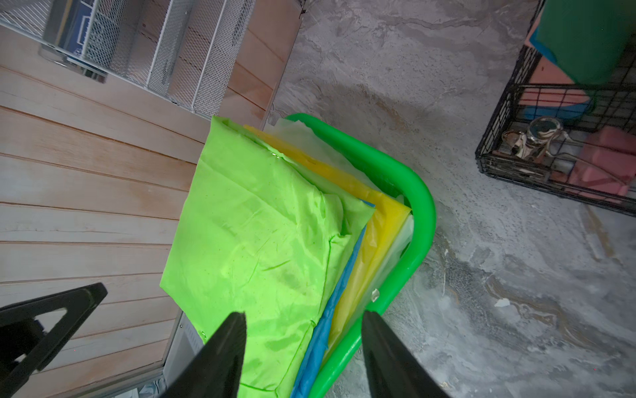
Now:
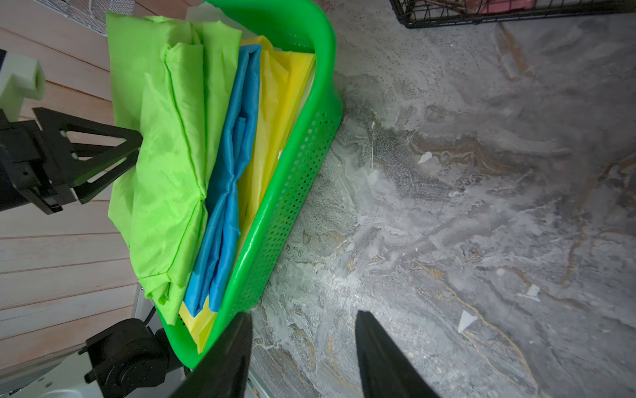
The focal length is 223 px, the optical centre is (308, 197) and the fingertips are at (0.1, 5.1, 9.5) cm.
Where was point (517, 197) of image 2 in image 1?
[603, 376]
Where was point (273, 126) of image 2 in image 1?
[368, 265]
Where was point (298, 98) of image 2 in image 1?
[393, 244]
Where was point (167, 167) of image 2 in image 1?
[285, 298]
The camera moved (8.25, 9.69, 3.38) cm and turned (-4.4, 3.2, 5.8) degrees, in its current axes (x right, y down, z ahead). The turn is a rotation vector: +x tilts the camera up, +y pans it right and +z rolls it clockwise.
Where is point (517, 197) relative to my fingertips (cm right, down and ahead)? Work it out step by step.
Match in image 1: (603, 376)
Lens distortion: small, but non-square pixels can throw off triangulation
Depth ~ 17.0 cm
Right of the camera = (x - centre x) * depth / focal length = (517 - 308) * 17.0 / 223 = 15.9 cm
Down from the camera = (y - centre y) * depth / focal length = (197 - 197) * 17.0 / 223 = 0.0 cm
Offset = (right, down, depth) - fingertips = (15.9, 0.0, 17.0) - (0.1, 5.1, 9.5) = (15.8, -5.1, 7.5) cm
Between the fingers? no
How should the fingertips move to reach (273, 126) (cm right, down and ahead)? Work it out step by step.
Match in image 1: (368, 265)
Lens distortion: small, but non-square pixels can throw off triangulation
Depth ~ 19.5 cm
Right of the camera ~ -3.1 cm
Down from the camera ~ -5.8 cm
Offset = (right, down, depth) - fingertips = (-3.1, -5.8, 19.5) - (0.1, 5.1, 9.5) = (-3.2, -10.9, 10.0) cm
Between the fingers? no
